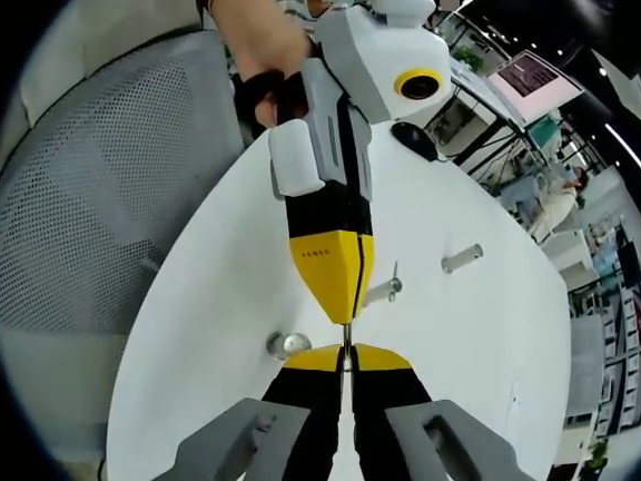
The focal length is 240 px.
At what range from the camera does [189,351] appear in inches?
6.58

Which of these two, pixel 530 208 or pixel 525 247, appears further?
pixel 530 208

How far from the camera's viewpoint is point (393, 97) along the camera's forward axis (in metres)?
0.116

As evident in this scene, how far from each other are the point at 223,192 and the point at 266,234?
2.77 inches

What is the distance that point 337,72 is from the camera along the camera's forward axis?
3.84 inches

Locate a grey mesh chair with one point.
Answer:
[82,196]

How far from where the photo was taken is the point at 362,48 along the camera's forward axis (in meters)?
0.082

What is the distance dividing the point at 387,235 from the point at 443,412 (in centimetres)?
26.2

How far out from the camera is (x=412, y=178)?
37.2 centimetres

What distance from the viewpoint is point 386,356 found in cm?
8.9

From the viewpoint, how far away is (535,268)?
1.509ft

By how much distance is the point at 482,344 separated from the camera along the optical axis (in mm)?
278

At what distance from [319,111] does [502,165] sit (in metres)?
2.305

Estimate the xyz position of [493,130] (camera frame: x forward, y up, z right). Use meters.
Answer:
(0.573, 0.378, 0.575)

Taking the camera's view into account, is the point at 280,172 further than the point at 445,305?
No

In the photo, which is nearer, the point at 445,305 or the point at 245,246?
the point at 245,246

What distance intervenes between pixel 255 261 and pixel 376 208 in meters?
0.175

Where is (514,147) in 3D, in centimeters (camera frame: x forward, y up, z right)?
(138.4, 81.4, 163.5)
